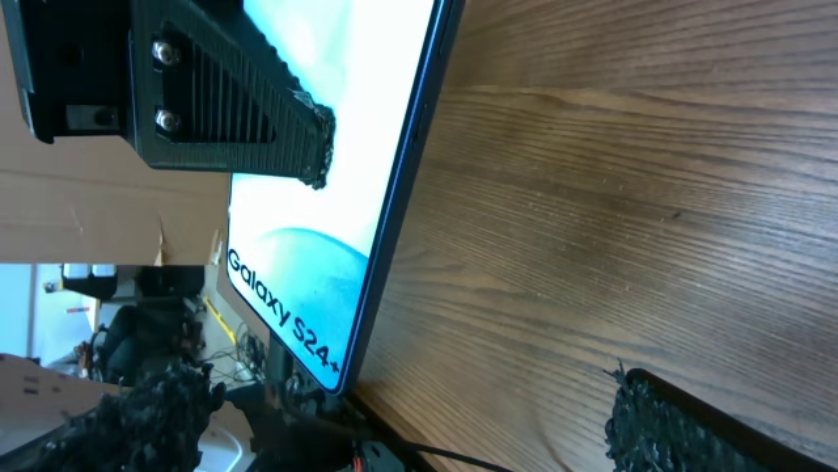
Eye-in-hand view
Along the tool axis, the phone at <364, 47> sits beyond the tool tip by 3.3 cm.
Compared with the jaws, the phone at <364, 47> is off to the left.
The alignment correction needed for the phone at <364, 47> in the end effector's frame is 1.2 cm left and 7.0 cm up.
